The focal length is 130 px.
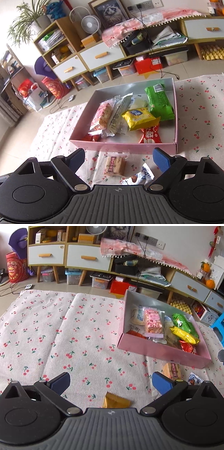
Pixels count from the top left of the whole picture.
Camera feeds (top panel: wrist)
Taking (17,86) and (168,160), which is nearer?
(168,160)

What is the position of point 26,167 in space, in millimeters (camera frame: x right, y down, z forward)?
(-60, 37, 68)

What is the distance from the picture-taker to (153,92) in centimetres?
29.4

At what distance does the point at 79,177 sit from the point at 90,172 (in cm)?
3.1

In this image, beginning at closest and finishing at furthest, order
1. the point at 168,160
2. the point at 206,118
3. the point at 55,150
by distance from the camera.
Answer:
the point at 168,160 < the point at 206,118 < the point at 55,150

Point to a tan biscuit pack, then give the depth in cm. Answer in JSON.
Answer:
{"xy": [115, 166], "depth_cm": 23.7}

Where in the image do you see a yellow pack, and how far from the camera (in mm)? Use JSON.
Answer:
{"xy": [138, 118], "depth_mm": 244}

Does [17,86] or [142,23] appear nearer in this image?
[142,23]

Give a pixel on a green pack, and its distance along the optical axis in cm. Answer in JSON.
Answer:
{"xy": [160, 101], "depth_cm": 26.6}

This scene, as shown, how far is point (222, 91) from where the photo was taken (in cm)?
23.5

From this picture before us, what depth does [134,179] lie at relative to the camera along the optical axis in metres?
0.203

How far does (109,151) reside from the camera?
0.279m

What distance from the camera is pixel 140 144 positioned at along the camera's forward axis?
8.56 inches

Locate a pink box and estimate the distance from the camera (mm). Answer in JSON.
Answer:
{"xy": [129, 146], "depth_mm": 235}

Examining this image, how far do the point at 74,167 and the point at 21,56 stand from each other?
209.1 centimetres

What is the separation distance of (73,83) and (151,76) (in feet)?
2.754

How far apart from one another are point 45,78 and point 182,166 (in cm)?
167.6

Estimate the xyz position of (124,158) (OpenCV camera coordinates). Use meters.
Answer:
(0.025, 0.097, 0.257)

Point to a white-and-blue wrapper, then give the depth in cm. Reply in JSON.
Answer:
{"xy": [140, 177], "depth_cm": 19.8}

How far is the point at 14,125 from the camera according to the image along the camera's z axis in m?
2.086

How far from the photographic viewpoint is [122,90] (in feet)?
1.280

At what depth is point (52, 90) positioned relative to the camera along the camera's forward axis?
5.004ft
